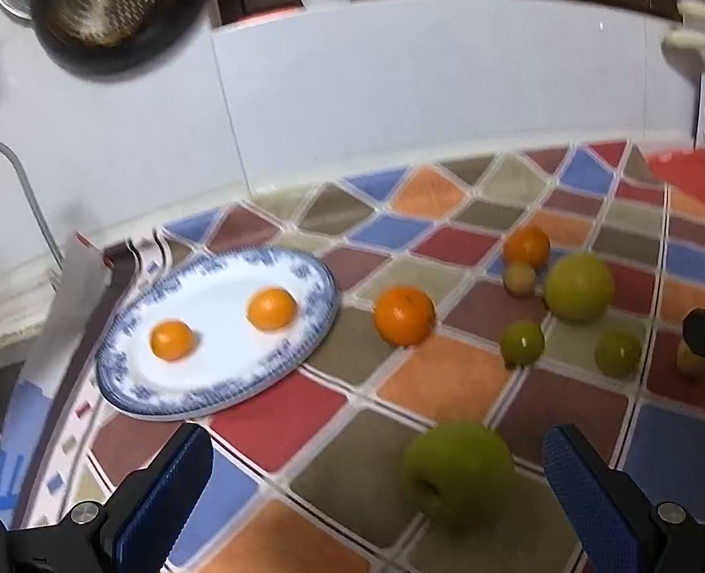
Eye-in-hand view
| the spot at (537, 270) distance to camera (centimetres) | 31.9 |
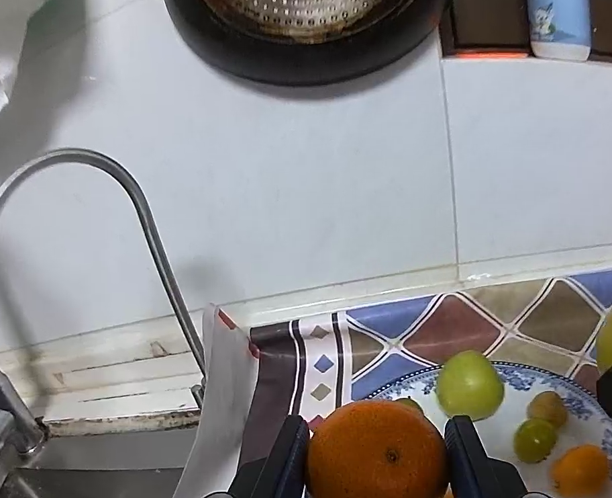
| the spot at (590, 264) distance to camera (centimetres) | 33.9 |
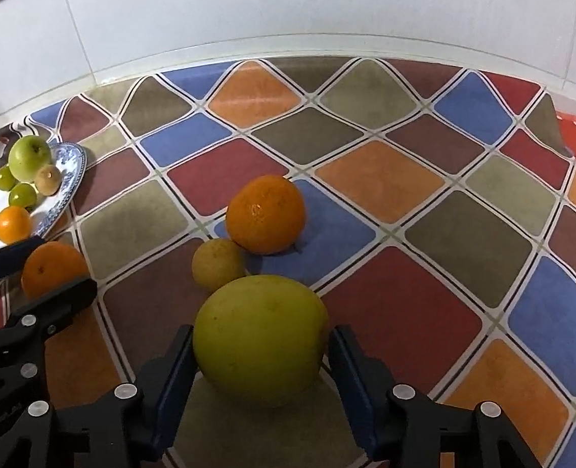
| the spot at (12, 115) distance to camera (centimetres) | 31.1 |
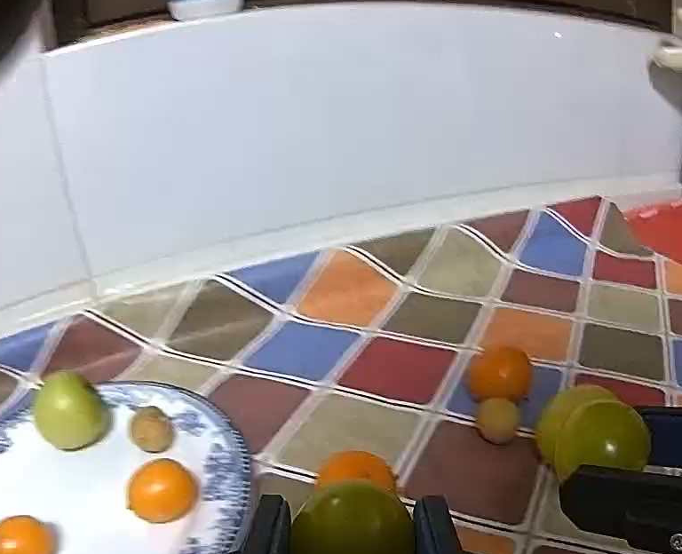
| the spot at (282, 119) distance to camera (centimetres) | 43.0 |
